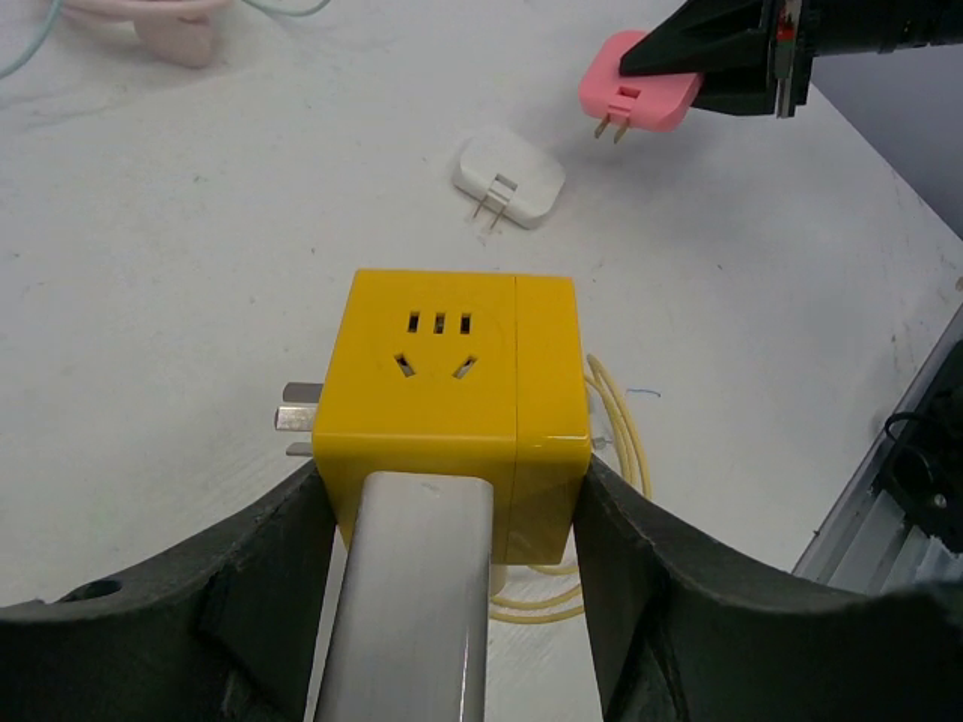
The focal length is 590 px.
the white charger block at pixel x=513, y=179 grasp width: 6.4 cm.
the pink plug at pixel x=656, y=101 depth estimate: 34.0 cm.
